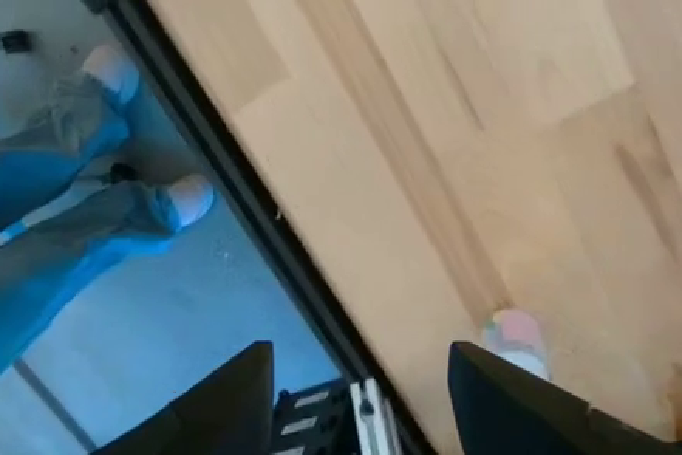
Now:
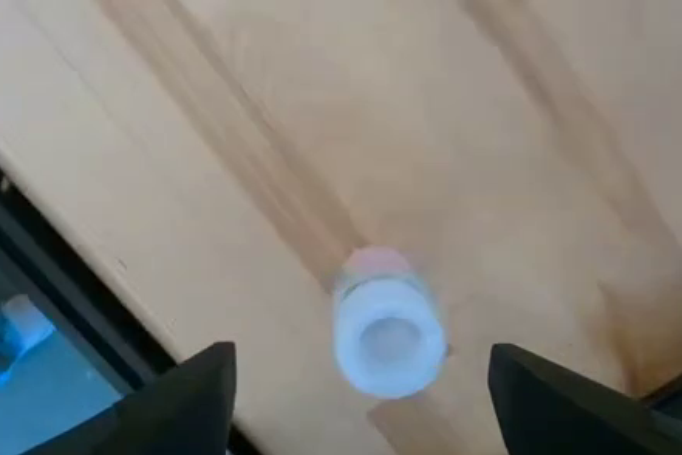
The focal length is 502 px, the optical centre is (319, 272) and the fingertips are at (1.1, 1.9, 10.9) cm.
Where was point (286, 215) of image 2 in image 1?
[462, 276]
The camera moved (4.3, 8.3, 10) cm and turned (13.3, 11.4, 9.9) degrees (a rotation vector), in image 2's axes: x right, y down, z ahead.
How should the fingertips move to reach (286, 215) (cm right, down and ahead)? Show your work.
Match in image 1: (462, 276)
Lens distortion: small
Corrected for the turn = (462, 276) rotated by (-13.3, -11.4, -9.9) degrees = (369, 376)
Disparity in y = 376 - 215 = 161 px
Pixels from centre = 376 - 272 = 104 px
Depth = (focal length · move down - pixels from centre · move ahead) / disparity = (502 · 8.3 - 104 · 10) / 161 = (4166.6 - 1040) / 161 = 3126.6 / 161 = 19.4 cm
Right of the camera = (x - centre x) · depth / focal length = (286 - 319) · 19.4 / 502 = -1.3 cm
Down from the camera = (y - centre y) · depth / focal length = (215 - 272) · 19.4 / 502 = -2.2 cm
From the fingertips = (right, down, depth) - fingertips = (-1.3, -2.2, 19.4) - (1.1, 1.9, 10.9) = (-2.4, -4.1, 8.5) cm
Would the fingertips close on that exact spot? no
